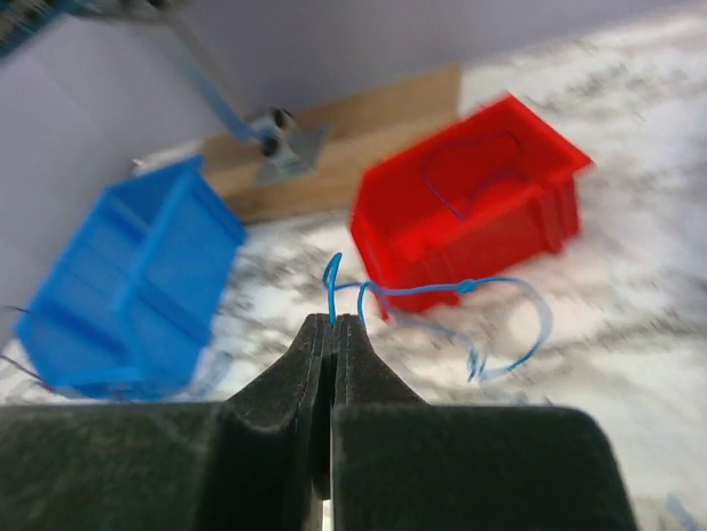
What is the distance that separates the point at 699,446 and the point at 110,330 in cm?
53.5

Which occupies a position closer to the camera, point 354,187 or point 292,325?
point 292,325

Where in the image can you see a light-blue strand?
(425, 290)

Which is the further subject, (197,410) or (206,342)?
(206,342)

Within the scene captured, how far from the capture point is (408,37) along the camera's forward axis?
1.900 ft

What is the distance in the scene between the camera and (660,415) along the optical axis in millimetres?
259

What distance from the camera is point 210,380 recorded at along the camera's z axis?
0.430m

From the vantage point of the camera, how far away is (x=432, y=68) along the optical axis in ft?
1.962

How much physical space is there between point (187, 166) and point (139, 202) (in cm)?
10.5

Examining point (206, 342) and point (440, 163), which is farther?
point (206, 342)

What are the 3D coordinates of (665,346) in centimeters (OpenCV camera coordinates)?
(19.6, 5.1, 28.0)

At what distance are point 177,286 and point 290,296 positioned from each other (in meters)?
0.109

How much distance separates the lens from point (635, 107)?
41.3 centimetres

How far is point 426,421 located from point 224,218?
1.665ft

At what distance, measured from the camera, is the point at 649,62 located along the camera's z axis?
0.441m

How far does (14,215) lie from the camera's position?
712mm

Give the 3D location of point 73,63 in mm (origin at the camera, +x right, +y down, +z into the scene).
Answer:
(-470, -339, 749)

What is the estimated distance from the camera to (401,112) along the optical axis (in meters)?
0.548
